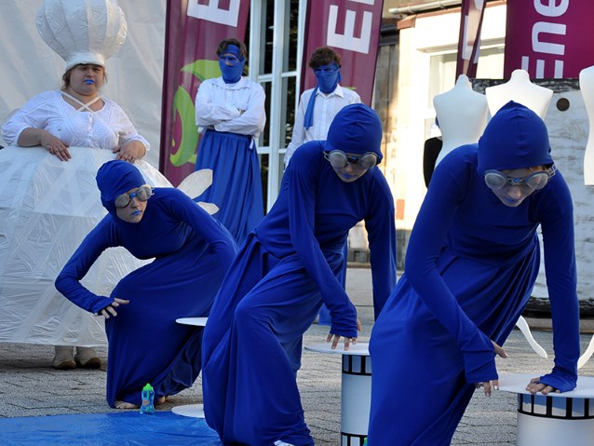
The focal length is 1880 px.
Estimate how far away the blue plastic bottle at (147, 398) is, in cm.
906.8
